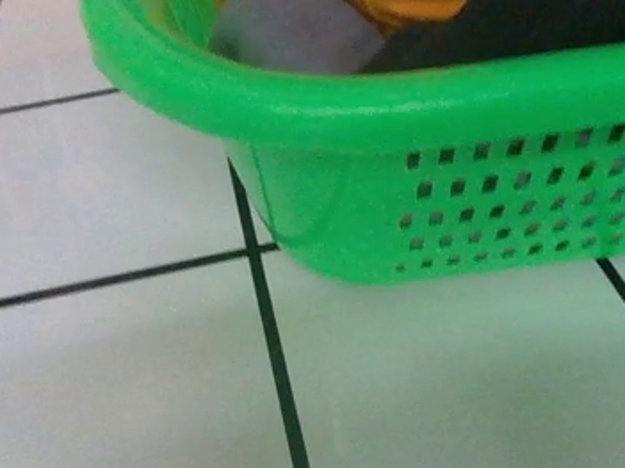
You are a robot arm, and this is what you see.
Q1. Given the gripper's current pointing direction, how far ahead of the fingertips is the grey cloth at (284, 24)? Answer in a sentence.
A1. Measured along the approach axis, the fingertips are short of the grey cloth at (284, 24) by 10 centimeters.

